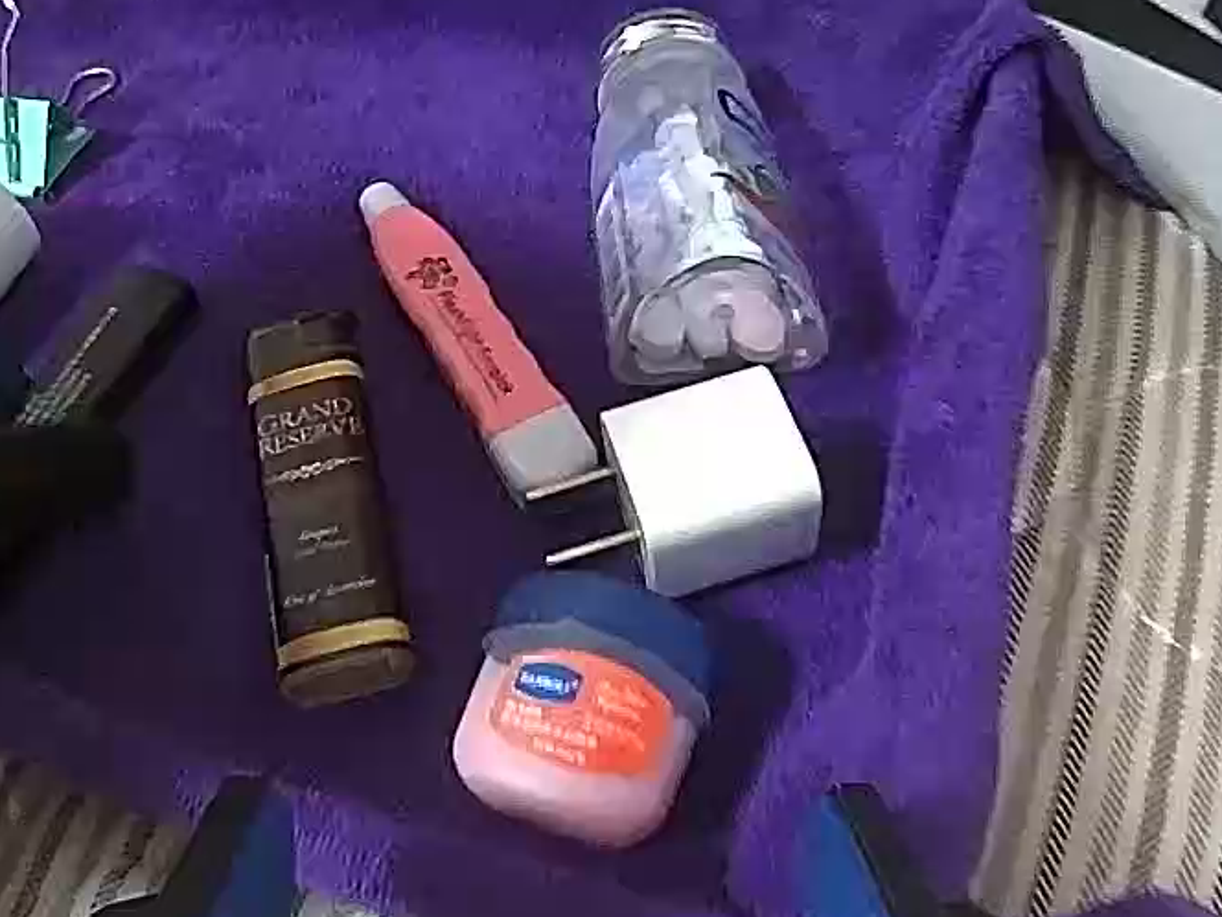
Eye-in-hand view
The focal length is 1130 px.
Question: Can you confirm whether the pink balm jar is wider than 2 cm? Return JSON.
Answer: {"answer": true}

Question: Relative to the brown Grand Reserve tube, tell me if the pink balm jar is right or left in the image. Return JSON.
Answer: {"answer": "right"}

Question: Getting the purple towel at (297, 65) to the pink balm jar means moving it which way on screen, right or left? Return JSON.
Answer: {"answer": "right"}

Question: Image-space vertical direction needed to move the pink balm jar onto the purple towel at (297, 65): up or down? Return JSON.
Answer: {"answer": "up"}

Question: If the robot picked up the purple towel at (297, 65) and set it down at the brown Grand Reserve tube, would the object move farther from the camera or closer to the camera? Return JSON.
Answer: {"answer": "closer"}

